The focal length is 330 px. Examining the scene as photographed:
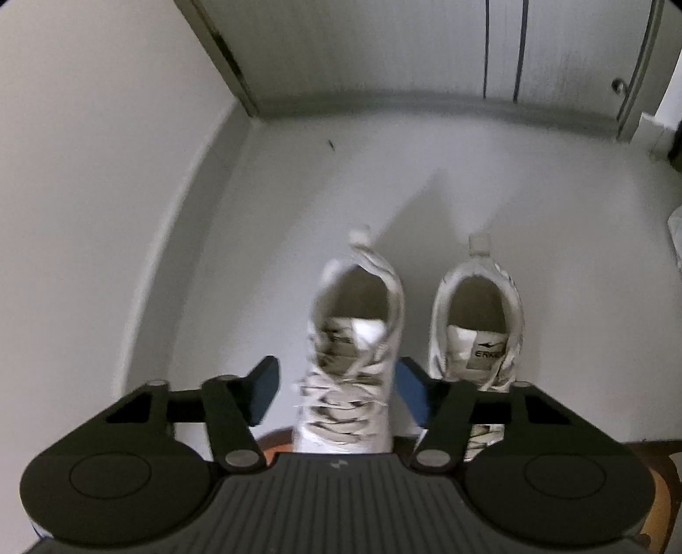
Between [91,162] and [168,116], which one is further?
[168,116]

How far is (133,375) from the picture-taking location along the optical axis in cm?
36.6

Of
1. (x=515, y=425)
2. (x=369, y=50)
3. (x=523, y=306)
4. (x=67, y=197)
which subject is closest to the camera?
(x=515, y=425)

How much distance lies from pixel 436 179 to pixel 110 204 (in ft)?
1.510

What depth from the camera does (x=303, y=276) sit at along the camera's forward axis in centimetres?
45.2

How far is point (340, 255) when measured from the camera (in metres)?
0.451

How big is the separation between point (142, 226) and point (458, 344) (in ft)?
1.383

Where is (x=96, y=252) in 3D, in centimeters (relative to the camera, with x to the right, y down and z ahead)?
(-30.3, -3.3, 32.0)

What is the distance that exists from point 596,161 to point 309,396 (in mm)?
579

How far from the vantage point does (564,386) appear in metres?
0.312

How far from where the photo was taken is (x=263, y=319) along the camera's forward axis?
0.441m

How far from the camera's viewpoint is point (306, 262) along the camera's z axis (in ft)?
1.509

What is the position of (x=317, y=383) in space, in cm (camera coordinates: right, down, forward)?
(-2.1, 9.6, 28.4)

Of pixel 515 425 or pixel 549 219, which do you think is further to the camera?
pixel 549 219

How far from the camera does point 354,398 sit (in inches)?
10.99

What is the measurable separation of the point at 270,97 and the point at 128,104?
0.303 metres

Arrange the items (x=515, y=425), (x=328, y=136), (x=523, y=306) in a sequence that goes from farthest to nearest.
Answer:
(x=328, y=136)
(x=523, y=306)
(x=515, y=425)

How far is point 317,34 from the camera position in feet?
1.354

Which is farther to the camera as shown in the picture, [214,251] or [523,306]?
[214,251]

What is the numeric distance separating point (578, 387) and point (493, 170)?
336 millimetres

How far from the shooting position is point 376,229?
454 mm

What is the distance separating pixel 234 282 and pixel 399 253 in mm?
247

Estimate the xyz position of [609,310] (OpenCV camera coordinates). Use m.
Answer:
(0.363, 0.042, 0.327)
